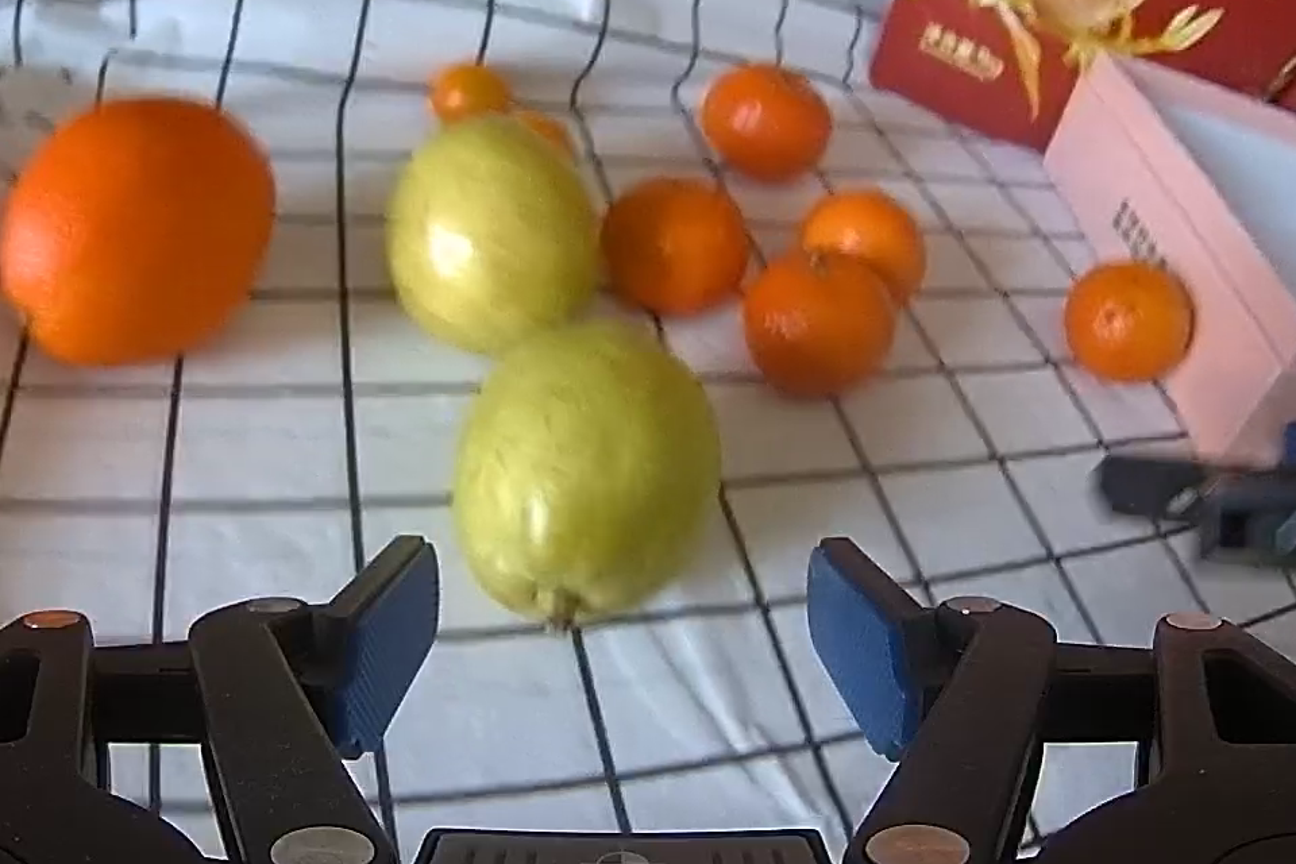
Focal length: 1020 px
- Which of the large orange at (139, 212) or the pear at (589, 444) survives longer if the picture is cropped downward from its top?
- the pear
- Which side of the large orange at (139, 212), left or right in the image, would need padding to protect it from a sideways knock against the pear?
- right
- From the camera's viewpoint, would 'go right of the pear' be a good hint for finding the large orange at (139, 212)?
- no
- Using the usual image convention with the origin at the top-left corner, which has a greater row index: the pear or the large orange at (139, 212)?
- the pear
